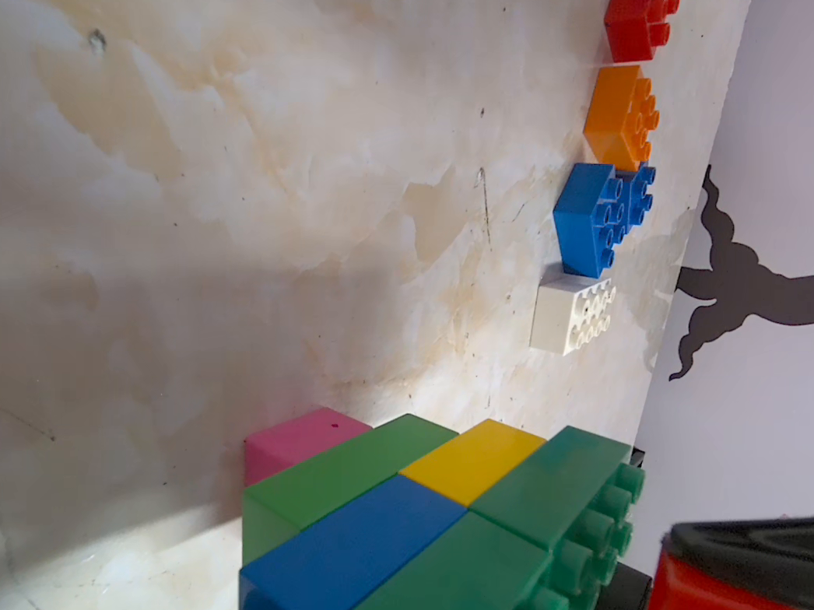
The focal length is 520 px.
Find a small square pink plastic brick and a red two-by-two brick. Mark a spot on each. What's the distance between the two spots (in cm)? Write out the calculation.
Small square pink plastic brick: at (296, 441), depth ≈ 13.8 cm
Red two-by-two brick: at (643, 0), depth ≈ 24.6 cm
Offset in the image plane ≈ 23.7 cm
Depth offset = 24.6 - 13.8 = 10.8 cm
Total distance = √(offset in the image plane² + depth offset²) = √(23.7² + 10.8²) = 26.0 cm
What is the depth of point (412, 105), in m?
0.16
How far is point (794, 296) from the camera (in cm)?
59.9
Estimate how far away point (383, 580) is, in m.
0.09
